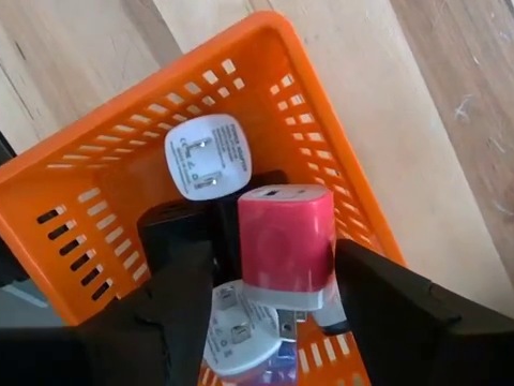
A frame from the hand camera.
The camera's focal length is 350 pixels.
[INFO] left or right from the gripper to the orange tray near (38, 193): left
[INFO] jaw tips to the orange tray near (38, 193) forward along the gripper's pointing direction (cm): 2.5
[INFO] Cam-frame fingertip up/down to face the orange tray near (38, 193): up
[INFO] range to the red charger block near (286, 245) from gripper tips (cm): 1.0
